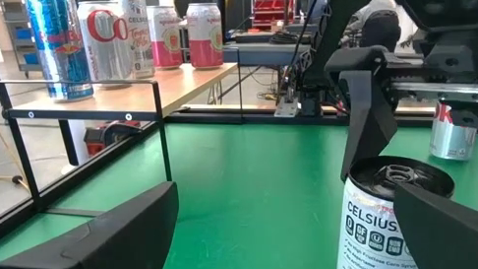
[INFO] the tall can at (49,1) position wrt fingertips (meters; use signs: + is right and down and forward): [-0.253, -0.083, 0.300]
